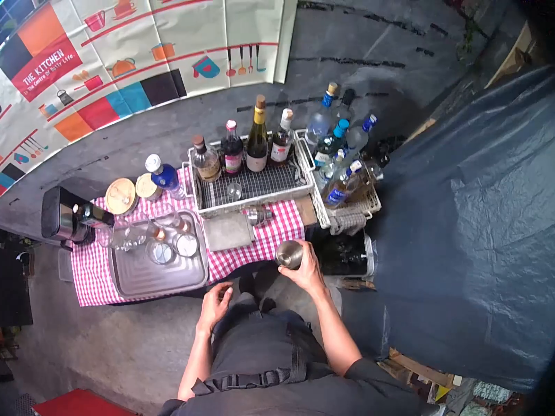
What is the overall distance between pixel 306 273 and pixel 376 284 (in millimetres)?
644

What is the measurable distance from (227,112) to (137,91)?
0.300 metres

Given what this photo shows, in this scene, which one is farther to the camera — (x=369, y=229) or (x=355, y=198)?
(x=369, y=229)

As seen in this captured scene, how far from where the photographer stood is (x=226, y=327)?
19.83 inches

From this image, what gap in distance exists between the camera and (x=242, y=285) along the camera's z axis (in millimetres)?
1379

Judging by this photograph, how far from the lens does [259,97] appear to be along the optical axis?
47.8 centimetres

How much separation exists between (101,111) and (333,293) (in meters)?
1.654

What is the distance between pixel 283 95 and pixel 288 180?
32.0 centimetres

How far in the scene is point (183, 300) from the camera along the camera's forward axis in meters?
1.374

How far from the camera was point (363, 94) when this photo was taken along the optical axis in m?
0.698

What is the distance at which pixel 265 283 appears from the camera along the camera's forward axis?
54.57 inches

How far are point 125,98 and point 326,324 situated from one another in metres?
0.779

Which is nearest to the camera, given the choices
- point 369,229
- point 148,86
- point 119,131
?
point 148,86

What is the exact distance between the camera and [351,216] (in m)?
0.709

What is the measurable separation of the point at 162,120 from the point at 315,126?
0.506 meters

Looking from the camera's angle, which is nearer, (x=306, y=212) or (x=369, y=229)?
(x=306, y=212)

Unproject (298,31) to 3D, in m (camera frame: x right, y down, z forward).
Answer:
(0.064, -0.434, 0.391)

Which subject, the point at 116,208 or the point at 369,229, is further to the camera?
the point at 369,229

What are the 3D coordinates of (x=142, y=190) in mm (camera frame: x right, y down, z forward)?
(-521, -69, 706)

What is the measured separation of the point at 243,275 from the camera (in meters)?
1.399

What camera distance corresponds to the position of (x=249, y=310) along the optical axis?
688 millimetres

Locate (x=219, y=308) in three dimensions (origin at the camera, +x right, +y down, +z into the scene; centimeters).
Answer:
(-15.2, 27.1, 51.3)

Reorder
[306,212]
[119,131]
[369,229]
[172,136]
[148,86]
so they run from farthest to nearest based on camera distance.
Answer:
[369,229]
[306,212]
[172,136]
[119,131]
[148,86]
